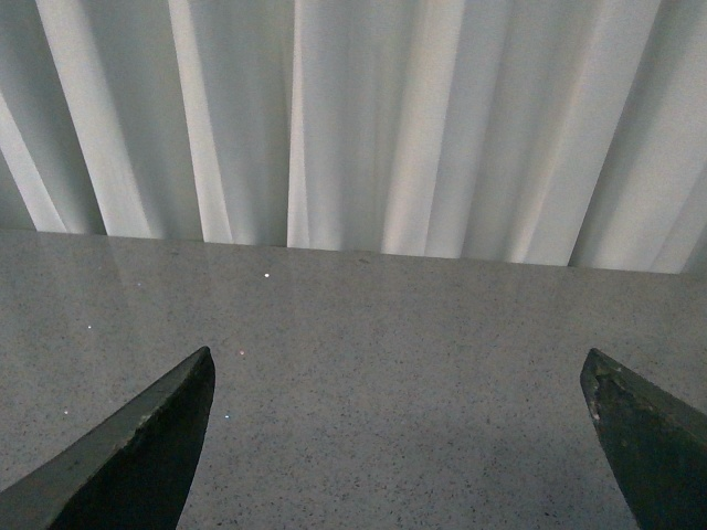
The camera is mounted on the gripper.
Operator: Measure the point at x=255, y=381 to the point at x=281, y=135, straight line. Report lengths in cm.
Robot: Approximately 34.9 centimetres.
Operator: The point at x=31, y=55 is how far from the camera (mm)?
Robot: Looks like 568 millimetres.
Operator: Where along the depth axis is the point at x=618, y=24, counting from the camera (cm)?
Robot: Close to 48.8 centimetres.
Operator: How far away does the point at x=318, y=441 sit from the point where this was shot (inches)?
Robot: Somewhere near 15.5 inches.
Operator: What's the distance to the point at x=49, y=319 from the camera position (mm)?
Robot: Approximately 520 millimetres.
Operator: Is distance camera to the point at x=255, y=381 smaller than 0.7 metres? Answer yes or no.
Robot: Yes.
